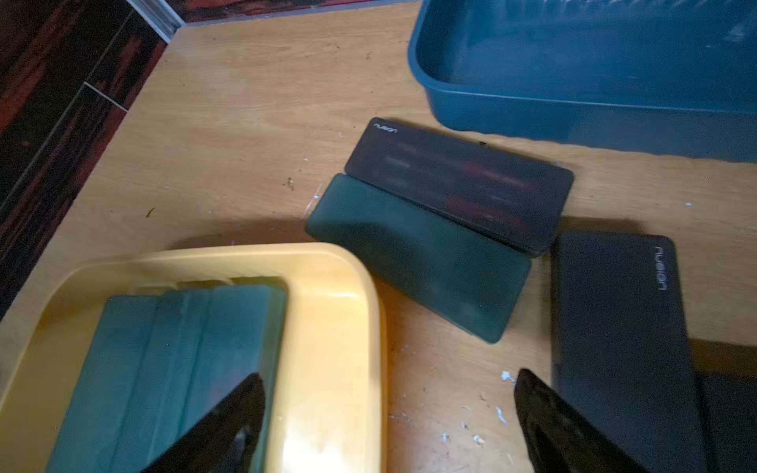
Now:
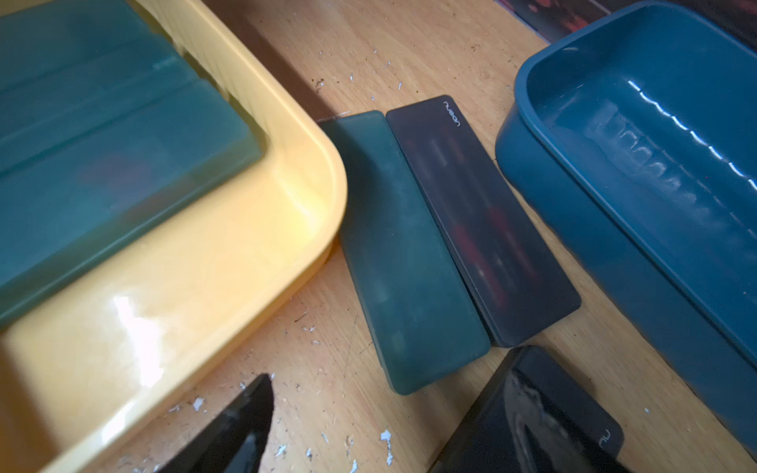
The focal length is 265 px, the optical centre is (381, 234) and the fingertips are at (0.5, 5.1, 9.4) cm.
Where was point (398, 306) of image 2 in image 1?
[449, 286]
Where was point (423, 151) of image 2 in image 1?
[386, 170]
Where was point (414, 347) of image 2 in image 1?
[481, 303]
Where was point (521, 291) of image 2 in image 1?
[525, 203]
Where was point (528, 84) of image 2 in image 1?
[421, 60]
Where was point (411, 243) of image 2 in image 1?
[425, 239]
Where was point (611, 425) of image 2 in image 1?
[657, 241]
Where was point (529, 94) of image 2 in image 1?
[426, 66]
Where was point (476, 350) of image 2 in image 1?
[523, 270]
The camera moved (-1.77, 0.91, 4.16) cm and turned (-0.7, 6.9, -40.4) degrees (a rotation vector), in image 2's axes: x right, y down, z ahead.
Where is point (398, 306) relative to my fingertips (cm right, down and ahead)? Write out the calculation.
Match in image 1: (449, 286)
Lens distortion: small, but non-square pixels can throw off triangulation
Estimated depth ≈ 17.4 cm
Right of the camera ≈ 1.1 cm
Down from the camera ≈ 4.4 cm
From the fingertips = (right, down, depth) − fingertips = (1.1, 4.4, 17.4) − (0.5, 5.1, 9.4) = (0.6, -0.7, 8.0) cm
Between the fingers? no
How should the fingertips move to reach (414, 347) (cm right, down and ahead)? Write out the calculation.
Match in image 1: (481, 303)
Lens distortion: small, but non-square pixels can throw off triangulation
Estimated depth ≈ 16.6 cm
Right of the camera ≈ 2.1 cm
Down from the camera ≈ 6.6 cm
From the fingertips = (right, down, depth) − fingertips = (2.1, 6.6, 16.6) − (0.5, 5.1, 9.4) = (1.6, 1.5, 7.2) cm
Between the fingers? no
